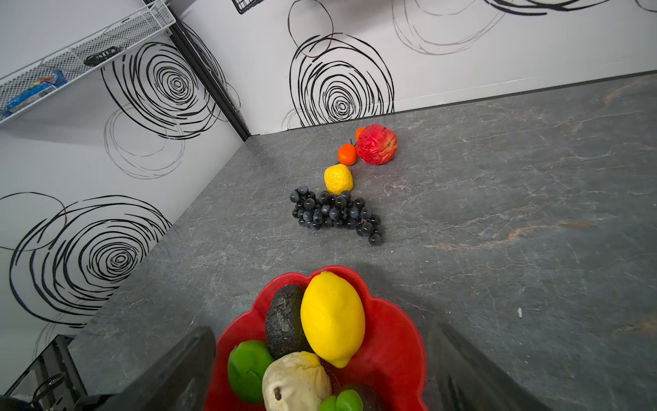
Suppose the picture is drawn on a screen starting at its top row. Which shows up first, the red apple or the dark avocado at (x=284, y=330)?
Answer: The red apple
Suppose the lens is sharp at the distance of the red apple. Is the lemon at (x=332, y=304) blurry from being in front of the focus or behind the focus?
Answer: In front of the focus
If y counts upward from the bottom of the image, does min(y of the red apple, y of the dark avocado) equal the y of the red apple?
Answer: No
